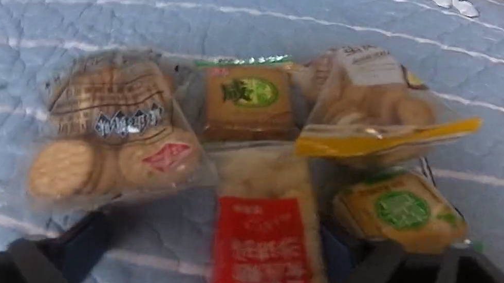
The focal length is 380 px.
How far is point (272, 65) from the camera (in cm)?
20.6
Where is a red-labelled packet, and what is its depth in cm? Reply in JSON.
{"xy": [262, 268], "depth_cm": 11.7}
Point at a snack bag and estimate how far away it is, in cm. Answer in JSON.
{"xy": [374, 116], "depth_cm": 14.1}
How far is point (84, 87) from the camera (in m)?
0.158
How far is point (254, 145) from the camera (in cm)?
15.6
